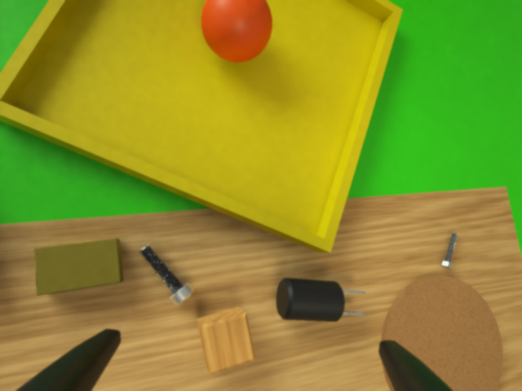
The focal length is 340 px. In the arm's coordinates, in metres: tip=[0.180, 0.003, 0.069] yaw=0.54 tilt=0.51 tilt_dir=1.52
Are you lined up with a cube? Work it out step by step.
Cube: at (226, 340)
Where the gripper would land: (232, 327)
Offset right in the image ≈ -0.004 m
Offset up in the image ≈ -0.006 m
Image right, in the arm's axes = (cos(yaw), sin(yaw)) = (cos(0.54), sin(0.54)) = (0.858, 0.514)
Image up, in the arm's axes = (-sin(yaw), cos(yaw)) = (-0.514, 0.858)
Move = offset right × image right + offset up × image up = -0.004 × (0.858, 0.514) + (-0.006) × (-0.514, 0.858) = (0.000, -0.007) m
New position = tip + move = (0.180, 0.003) + (0.000, -0.007) = (0.180, -0.004) m
Length of the move = √(0.000² + (-0.007)²) = 0.007 m
Lined up (within 0.02 m)? 0.007 < 0.02, so yes
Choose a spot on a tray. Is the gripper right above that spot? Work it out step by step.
Tray: at (210, 105)
Where the gripper would land: (232, 327)
Offset right in the image ≈ -0.017 m
Offset up in the image ≈ 0.129 m
Image right, in the arm's axes = (cos(yaw), sin(yaw)) = (cos(0.54), sin(0.54)) = (0.858, 0.514)
Image up, in the arm's axes = (-sin(yaw), cos(yaw)) = (-0.514, 0.858)
Move = offset right × image right + offset up × image up = -0.017 × (0.858, 0.514) + 0.129 × (-0.514, 0.858) = (-0.081, 0.102) m
New position = tip + move = (0.180, 0.003) + (-0.081, 0.102) = (0.099, 0.105) m
Length of the move = √((-0.081)² + 0.102²) = 0.130 m
Lined up (within 0.02 m)? 0.130 ≥ 0.02, so no
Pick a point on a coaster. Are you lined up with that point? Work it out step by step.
Coaster: at (448, 332)
Where the gripper would land: (232, 327)
Offset right in the image ≈ 0.155 m
Offset up in the image ≈ -0.010 m
Image right, in the arm's axes = (cos(yaw), sin(yaw)) = (cos(0.54), sin(0.54)) = (0.858, 0.514)
Image up, in the arm's axes = (-sin(yaw), cos(yaw)) = (-0.514, 0.858)
Move = offset right × image right + offset up × image up = 0.155 × (0.858, 0.514) + (-0.010) × (-0.514, 0.858) = (0.138, 0.071) m
New position = tip + move = (0.180, 0.003) + (0.138, 0.071) = (0.318, 0.074) m
Length of the move = √(0.138² + 0.071²) = 0.155 m
Lined up (within 0.02 m)? 0.155 ≥ 0.02, so no
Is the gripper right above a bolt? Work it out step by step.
Bolt: at (167, 277)
Where the gripper would land: (232, 327)
Offset right in the image ≈ -0.034 m
Offset up in the image ≈ 0.023 m
Image right, in the arm's axes = (cos(yaw), sin(yaw)) = (cos(0.54), sin(0.54)) = (0.858, 0.514)
Image up, in the arm's axes = (-sin(yaw), cos(yaw)) = (-0.514, 0.858)
Move = offset right × image right + offset up × image up = -0.034 × (0.858, 0.514) + 0.023 × (-0.514, 0.858) = (-0.041, 0.002) m
New position = tip + move = (0.180, 0.003) + (-0.041, 0.002) = (0.139, 0.005) m
Length of the move = √((-0.041)² + 0.002²) = 0.041 m
Lined up (within 0.02 m)? 0.041 ≥ 0.02, so no
